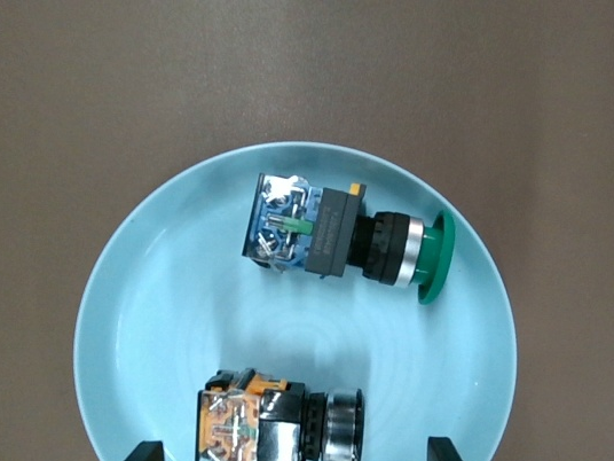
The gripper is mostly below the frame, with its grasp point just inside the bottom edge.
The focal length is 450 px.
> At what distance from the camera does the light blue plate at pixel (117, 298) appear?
193 millimeters
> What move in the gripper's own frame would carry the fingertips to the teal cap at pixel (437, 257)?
right: 53 millimeters, up: 70 millimeters, forward: 12 millimeters
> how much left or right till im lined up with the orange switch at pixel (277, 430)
left: 9 millimeters
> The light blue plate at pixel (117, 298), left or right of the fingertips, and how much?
left: 81 millimeters
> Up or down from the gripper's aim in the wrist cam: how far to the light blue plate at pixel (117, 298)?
up: 51 millimeters
